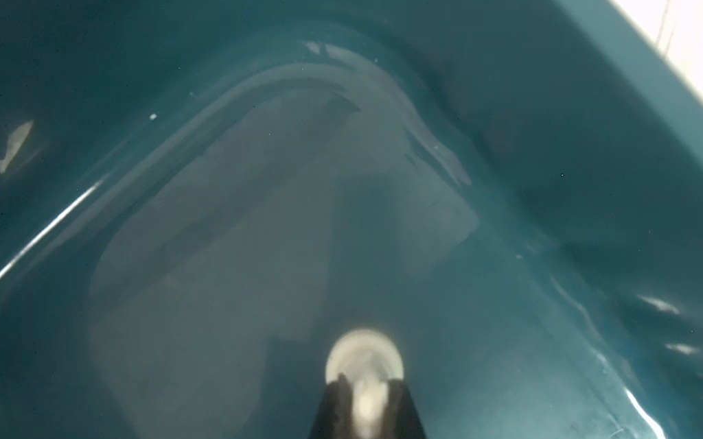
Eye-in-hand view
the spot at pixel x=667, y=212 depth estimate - 66 mm
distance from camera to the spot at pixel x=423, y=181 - 116 mm
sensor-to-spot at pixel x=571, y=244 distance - 102 mm
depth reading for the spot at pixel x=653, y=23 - 117 mm
